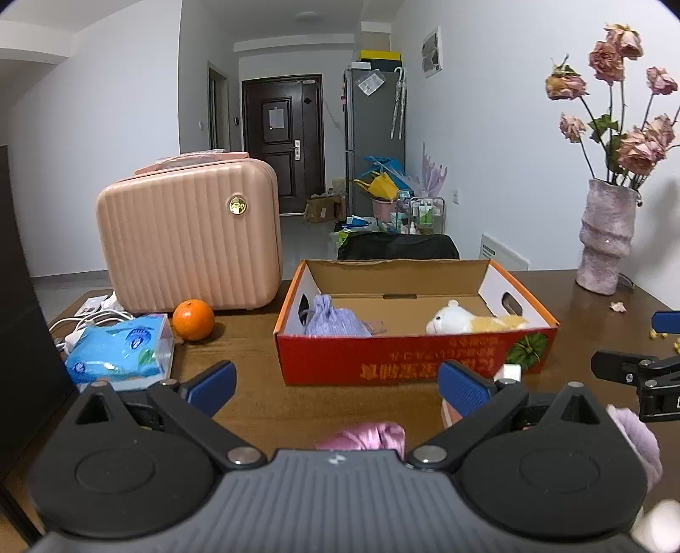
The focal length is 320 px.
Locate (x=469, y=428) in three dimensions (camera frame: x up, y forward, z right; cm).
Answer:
(-3.6, 6.9, 3.3)

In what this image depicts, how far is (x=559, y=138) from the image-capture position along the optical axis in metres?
0.817

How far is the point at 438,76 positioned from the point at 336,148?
2.786 m

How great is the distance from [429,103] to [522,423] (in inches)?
96.81

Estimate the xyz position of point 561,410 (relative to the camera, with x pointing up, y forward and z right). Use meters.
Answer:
(-0.036, 0.069, 0.063)

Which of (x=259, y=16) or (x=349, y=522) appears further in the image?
(x=259, y=16)

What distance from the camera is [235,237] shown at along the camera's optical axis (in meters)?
0.437

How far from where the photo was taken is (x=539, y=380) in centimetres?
32.1

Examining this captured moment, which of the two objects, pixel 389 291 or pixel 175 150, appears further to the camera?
pixel 175 150

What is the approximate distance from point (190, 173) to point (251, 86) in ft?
14.907

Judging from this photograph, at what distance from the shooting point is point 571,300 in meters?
0.502

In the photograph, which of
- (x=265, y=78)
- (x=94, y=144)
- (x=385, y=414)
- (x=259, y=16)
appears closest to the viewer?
(x=385, y=414)

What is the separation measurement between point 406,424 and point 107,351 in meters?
0.349

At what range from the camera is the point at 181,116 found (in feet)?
7.112

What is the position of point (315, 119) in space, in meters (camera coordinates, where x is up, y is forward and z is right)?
(2.400, 4.176, -0.333)

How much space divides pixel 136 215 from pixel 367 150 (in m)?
2.716

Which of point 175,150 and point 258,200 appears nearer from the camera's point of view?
point 258,200

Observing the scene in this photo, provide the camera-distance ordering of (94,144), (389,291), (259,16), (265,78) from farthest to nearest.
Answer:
(265,78) > (259,16) > (94,144) > (389,291)

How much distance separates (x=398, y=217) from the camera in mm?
2295

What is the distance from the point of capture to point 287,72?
376.1 cm

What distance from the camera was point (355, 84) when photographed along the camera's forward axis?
2.512 metres

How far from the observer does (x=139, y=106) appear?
1995 mm

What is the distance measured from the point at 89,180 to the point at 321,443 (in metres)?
3.205
